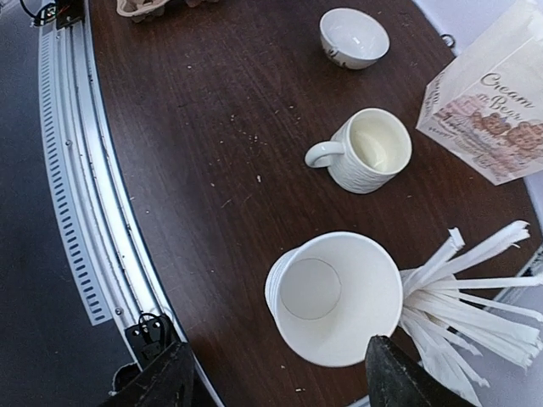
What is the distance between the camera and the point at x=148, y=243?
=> Roughly 0.366 m
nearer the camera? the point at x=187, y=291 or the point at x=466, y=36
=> The point at x=187, y=291
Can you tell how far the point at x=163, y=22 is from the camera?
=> Roughly 0.437 m
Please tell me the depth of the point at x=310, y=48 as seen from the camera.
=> Roughly 0.452 m
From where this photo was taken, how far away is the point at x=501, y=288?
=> Roughly 0.409 m
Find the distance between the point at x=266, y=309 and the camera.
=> Roughly 0.366 m
